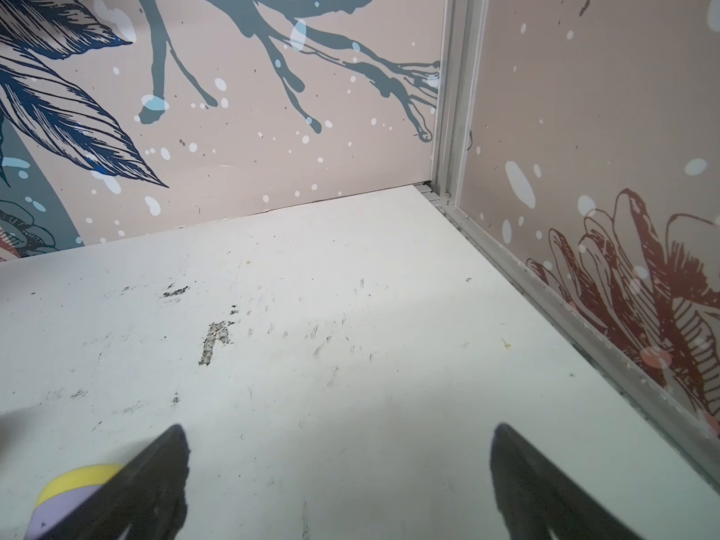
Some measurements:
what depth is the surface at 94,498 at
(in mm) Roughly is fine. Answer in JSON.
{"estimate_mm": 62}
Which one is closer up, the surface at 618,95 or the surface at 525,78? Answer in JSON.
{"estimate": "surface at 618,95"}
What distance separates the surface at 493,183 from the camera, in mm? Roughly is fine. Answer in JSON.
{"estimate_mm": 422}
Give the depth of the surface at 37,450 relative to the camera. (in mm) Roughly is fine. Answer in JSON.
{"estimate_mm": 195}
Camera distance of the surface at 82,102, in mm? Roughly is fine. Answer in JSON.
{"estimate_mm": 351}
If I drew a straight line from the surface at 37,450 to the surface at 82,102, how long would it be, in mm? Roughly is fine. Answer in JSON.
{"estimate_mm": 369}
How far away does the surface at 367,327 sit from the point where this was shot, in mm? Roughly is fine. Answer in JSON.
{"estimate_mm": 270}
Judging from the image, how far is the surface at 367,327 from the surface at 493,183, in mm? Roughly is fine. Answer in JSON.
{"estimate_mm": 278}
